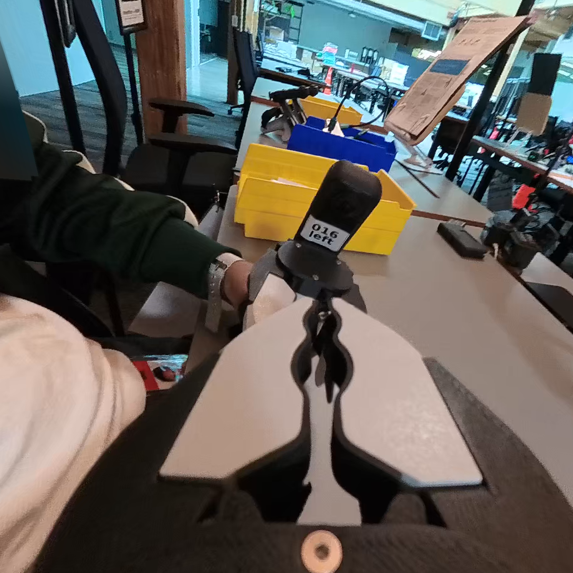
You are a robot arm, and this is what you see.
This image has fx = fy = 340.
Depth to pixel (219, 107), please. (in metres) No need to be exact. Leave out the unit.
5.39

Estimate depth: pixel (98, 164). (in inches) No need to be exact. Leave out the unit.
107

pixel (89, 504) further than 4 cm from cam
Yes.

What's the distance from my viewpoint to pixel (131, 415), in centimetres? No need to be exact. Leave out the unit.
31

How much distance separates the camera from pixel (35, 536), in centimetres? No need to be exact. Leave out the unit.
22

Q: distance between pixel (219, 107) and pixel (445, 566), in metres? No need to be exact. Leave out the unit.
6.03

